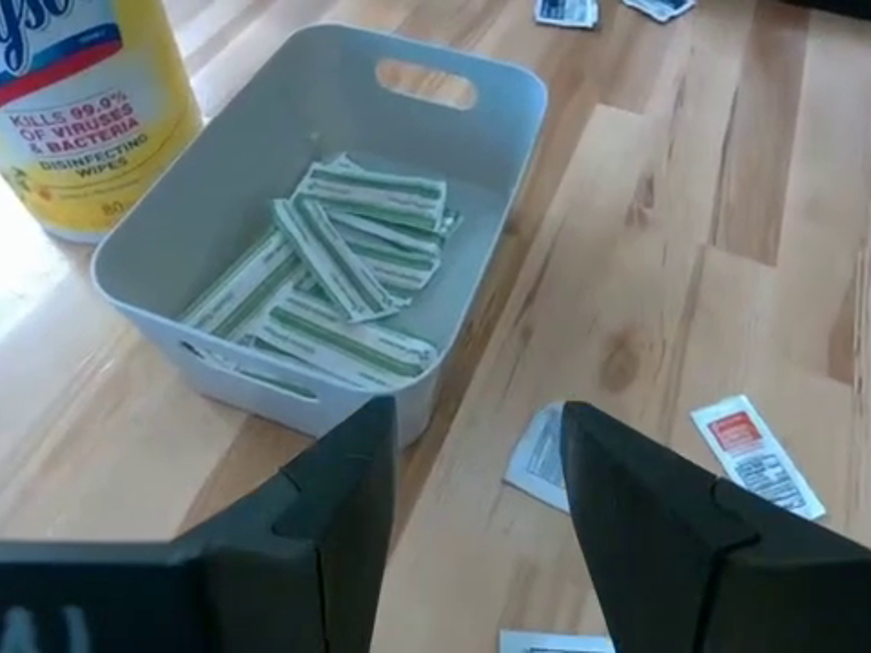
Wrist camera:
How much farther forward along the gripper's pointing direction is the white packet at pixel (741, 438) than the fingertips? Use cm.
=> 14.5 cm.
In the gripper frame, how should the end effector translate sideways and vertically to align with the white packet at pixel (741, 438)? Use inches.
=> Right: 5.2 in, down: 3.4 in.
